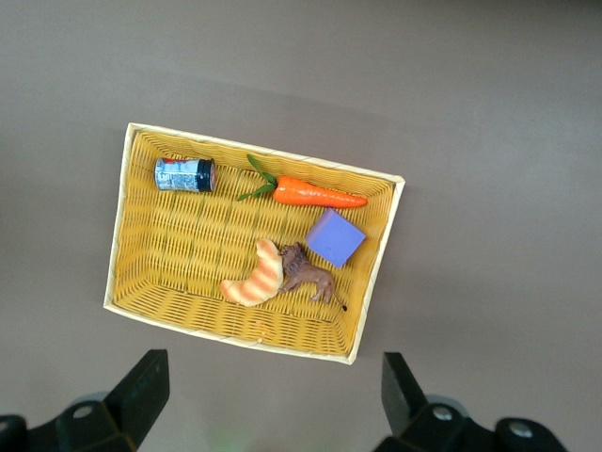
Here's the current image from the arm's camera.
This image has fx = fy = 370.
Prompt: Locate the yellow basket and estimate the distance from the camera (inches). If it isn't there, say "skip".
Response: [122, 235], 21 in

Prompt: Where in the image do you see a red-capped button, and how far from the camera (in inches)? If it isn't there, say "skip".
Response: skip

